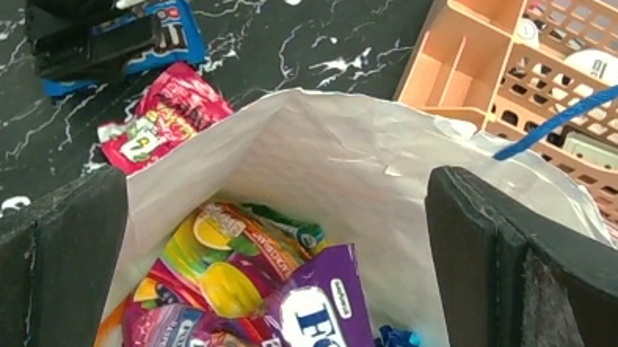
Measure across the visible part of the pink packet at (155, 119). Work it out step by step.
Real size ≈ 9.9 cm
Edges: (105, 153), (207, 85)
Size in pixels = √((207 − 105)² + (153 − 85)²) = 123 px
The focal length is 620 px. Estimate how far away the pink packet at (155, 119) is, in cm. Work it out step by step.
Distance = focal length × real size ÷ size in pixels = 620 × 9.9 ÷ 123 = 49.9 cm
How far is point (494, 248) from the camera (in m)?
0.104
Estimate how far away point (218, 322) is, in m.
0.351
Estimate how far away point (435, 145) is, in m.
0.274
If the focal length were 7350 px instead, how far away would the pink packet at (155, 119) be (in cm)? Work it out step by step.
Distance = focal length × real size ÷ size in pixels = 7350 × 9.9 ÷ 123 = 591.6 cm
